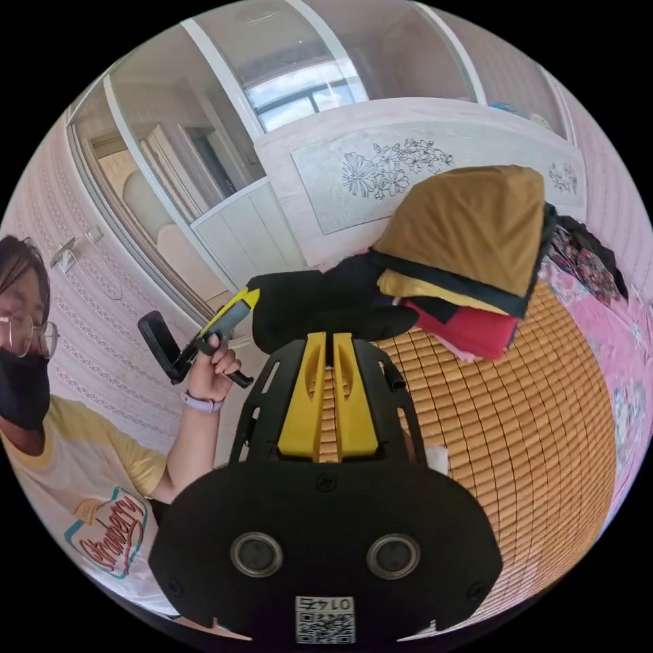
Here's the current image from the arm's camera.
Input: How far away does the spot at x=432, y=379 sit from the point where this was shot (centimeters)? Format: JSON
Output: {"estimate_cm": 29}
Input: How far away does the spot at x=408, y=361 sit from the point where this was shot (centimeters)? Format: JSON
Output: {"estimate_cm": 33}
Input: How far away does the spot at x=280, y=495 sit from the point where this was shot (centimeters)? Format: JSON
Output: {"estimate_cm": 4}
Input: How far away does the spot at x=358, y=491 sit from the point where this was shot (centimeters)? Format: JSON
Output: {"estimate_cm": 4}
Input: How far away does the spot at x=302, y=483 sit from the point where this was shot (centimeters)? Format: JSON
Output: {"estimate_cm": 4}
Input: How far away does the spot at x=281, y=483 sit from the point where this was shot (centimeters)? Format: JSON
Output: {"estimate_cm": 4}
